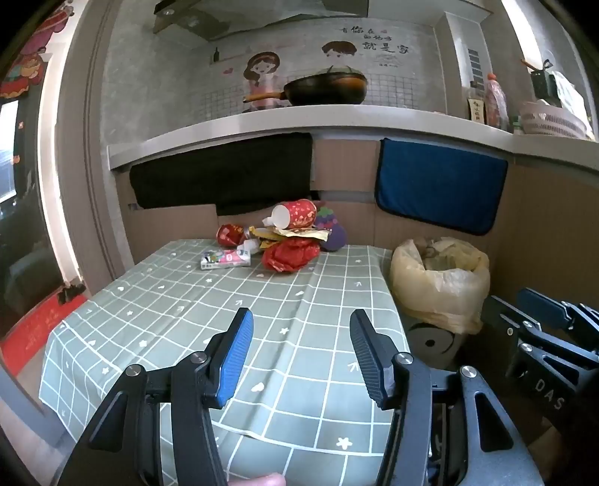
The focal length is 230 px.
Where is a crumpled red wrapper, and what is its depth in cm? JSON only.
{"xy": [290, 255], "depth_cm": 43.3}
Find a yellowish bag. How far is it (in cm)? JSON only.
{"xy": [440, 282], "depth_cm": 34.6}
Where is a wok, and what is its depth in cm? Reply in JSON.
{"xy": [326, 88], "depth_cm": 60.5}
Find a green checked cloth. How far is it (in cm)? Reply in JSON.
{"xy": [210, 314], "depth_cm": 33.5}
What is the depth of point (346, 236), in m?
0.550
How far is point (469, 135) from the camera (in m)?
0.389
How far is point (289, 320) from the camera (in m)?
0.326
